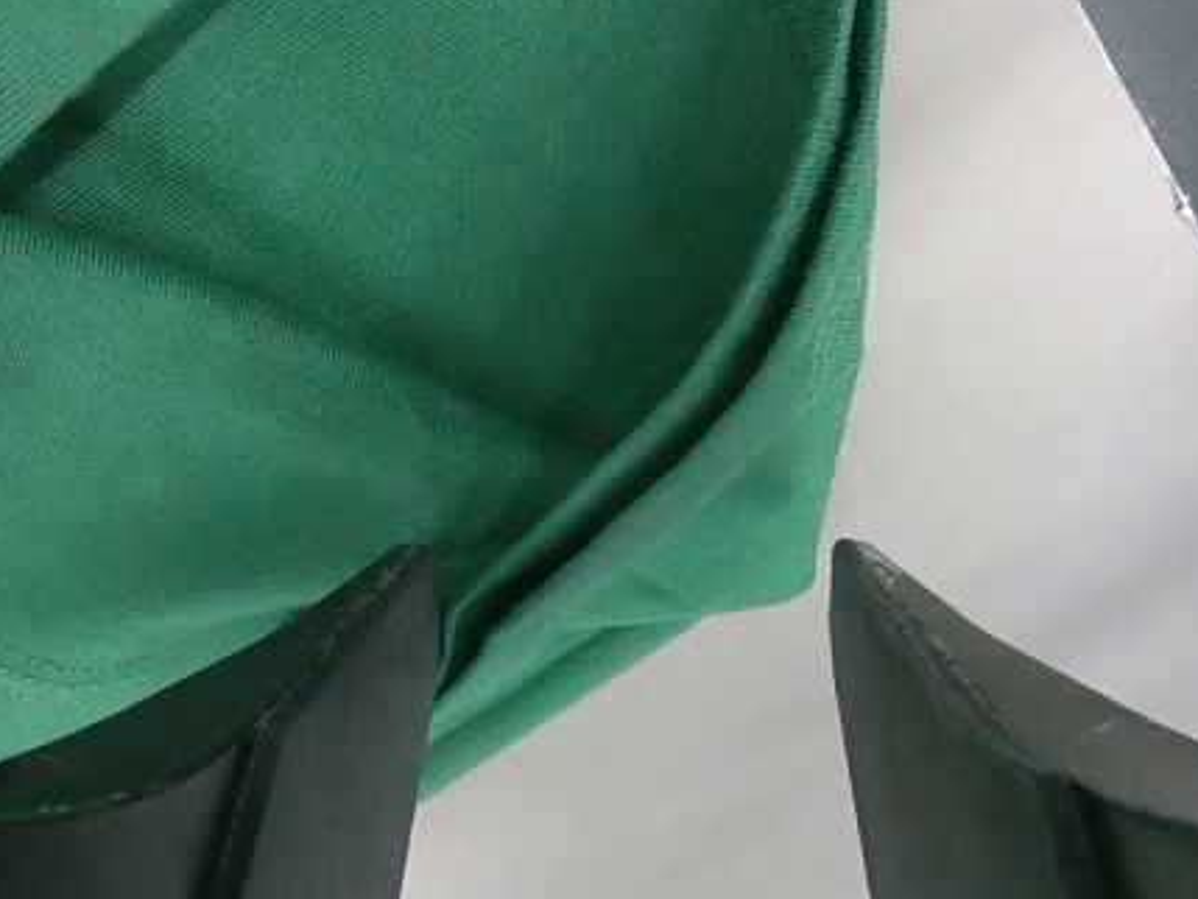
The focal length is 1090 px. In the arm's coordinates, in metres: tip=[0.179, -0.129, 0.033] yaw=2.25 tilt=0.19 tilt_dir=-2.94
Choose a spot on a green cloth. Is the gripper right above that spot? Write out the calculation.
Green cloth: pixel (459, 249)
Going straight down, the gripper lands at: (628, 532)
Error right in the picture: about -0.021 m
Error up in the picture: about 0.040 m
Picture right, in the arm's axes = (cos(yaw), sin(yaw)) = (cos(2.25), sin(2.25)) = (-0.628, 0.778)
Picture up, in the arm's axes = (-sin(yaw), cos(yaw)) = (-0.778, -0.628)
Move = error right * picture right + error up * picture up = -0.021 * (-0.628, 0.778) + 0.040 * (-0.778, -0.628) = (-0.018, -0.041) m
Target = tip + move = (0.179, -0.129) + (-0.018, -0.041) = (0.161, -0.170) m
Distance to move = sqrt((-0.018)^2 + (-0.041)^2) = 0.045 m
Lined up (within 0.02 m)? 0.045 >= 0.02, so no
